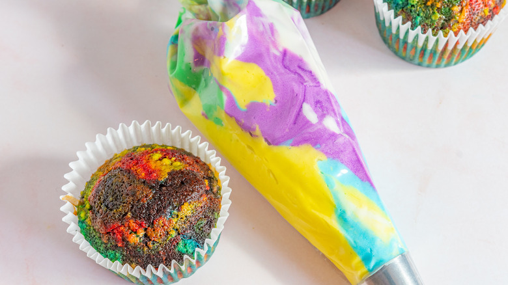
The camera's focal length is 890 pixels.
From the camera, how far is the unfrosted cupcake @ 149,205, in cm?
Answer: 35.7 centimeters.
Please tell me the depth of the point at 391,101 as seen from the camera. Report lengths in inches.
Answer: 16.7 inches.
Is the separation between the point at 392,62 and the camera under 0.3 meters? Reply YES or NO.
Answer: NO.
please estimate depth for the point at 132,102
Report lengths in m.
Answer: 0.427 meters.
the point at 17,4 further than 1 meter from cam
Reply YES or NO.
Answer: NO.
